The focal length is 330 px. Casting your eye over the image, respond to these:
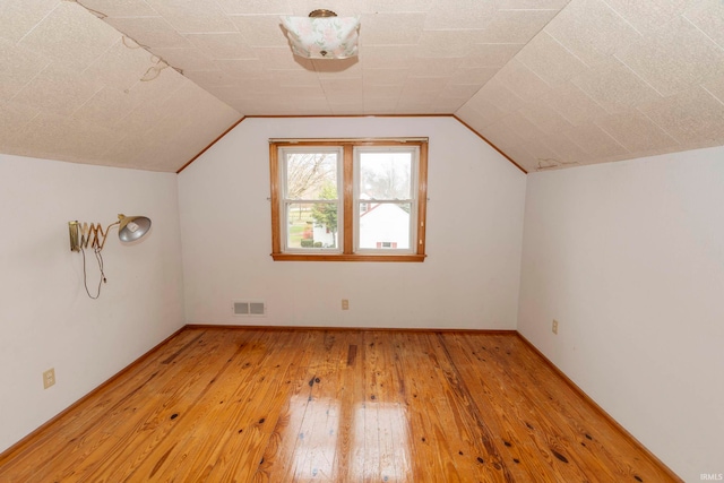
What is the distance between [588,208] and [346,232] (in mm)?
2231

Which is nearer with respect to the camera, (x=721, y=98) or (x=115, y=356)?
(x=721, y=98)

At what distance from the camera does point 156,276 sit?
3.30 meters

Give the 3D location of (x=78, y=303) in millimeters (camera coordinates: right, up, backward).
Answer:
(-2085, -458, -2404)

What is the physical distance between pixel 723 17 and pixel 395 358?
115 inches

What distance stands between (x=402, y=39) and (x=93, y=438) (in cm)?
309

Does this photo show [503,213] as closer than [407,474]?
No

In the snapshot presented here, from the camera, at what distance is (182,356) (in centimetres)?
316

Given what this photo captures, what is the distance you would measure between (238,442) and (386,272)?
7.05 feet

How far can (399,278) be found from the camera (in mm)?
3688

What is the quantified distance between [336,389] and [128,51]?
2.63 meters

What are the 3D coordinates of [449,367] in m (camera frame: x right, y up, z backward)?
(0.80, -1.15, -3.00)

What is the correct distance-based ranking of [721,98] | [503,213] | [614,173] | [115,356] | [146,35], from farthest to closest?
[503,213]
[115,356]
[614,173]
[146,35]
[721,98]

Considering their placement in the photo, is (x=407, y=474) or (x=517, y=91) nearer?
(x=407, y=474)

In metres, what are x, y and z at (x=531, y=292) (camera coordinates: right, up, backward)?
(1.75, -0.53, -3.39)

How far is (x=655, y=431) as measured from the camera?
1897 mm

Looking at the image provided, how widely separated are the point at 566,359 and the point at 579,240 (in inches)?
40.1

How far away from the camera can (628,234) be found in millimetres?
2121

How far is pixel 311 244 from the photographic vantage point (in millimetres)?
3773

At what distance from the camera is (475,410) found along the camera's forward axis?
7.80 feet

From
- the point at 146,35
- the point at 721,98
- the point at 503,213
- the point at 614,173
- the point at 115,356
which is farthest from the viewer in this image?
the point at 503,213

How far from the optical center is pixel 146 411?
7.67 feet

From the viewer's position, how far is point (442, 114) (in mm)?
3416
